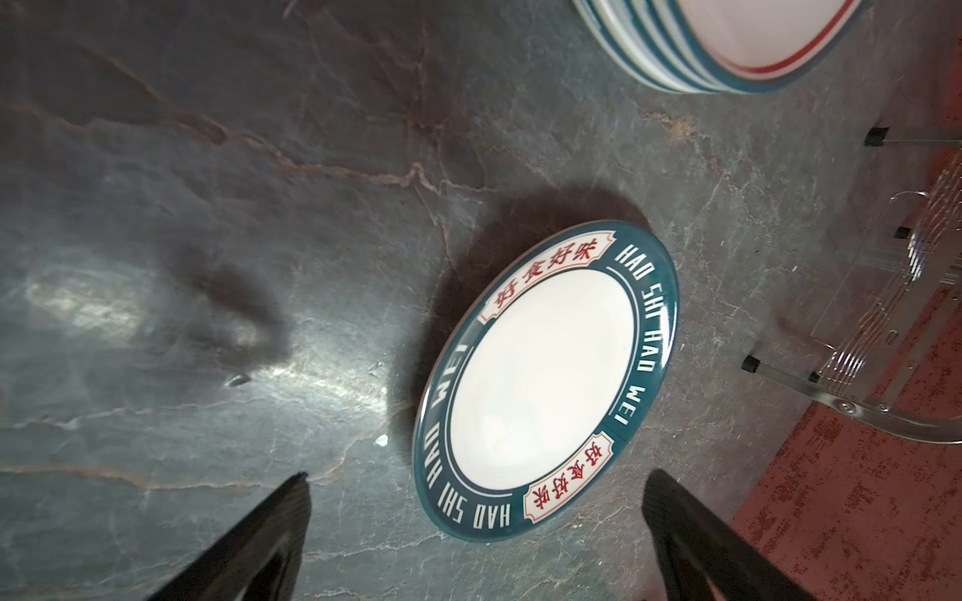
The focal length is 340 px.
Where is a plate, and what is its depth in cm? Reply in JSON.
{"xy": [546, 378], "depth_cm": 18.5}
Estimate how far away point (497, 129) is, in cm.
13.0
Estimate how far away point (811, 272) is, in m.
0.376
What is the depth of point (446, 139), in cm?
12.2
